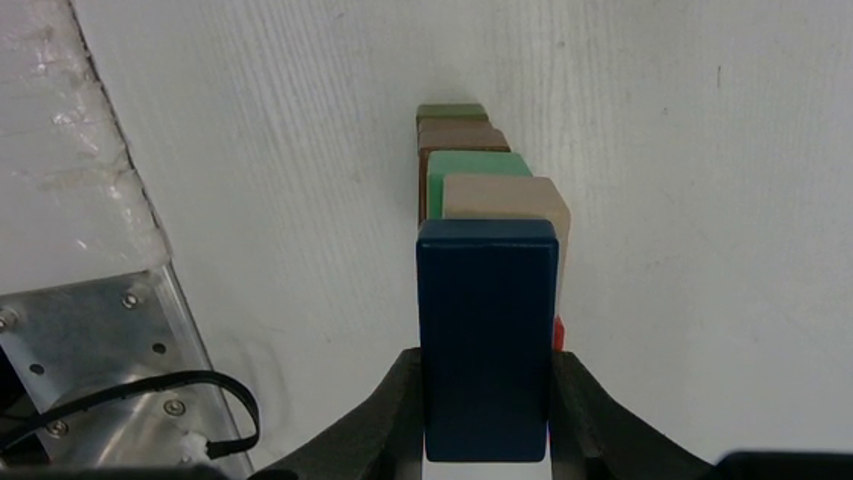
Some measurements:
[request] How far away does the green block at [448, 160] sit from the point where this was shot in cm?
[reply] 17.5 centimeters from the camera.
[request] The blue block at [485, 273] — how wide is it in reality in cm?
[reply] 2.8 centimeters
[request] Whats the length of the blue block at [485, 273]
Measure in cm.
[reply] That's around 5.7 centimeters.
